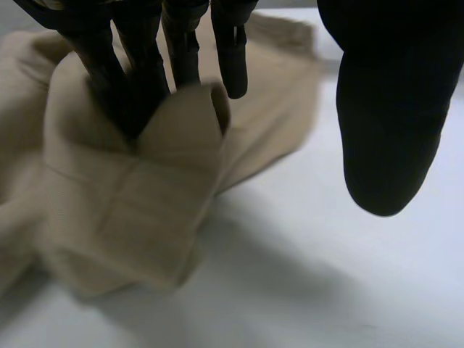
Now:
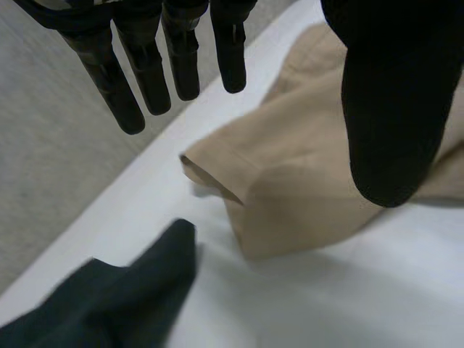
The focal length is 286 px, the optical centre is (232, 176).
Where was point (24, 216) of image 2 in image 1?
out of view
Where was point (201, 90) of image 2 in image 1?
hidden
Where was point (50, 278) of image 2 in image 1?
out of view
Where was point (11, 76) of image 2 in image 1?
out of view
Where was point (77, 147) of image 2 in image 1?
out of view
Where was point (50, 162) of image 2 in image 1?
out of view
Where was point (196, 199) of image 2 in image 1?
out of view
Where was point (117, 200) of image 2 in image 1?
out of view
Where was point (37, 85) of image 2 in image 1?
out of view
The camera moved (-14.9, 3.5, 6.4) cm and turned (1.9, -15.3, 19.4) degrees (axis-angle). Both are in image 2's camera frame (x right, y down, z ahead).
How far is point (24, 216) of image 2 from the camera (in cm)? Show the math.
In image 1: out of view, so can't triangulate
Depth ≈ 51.7 cm
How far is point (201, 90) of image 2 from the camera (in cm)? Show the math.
In image 1: hidden, so can't triangulate
Depth ≈ 71.0 cm
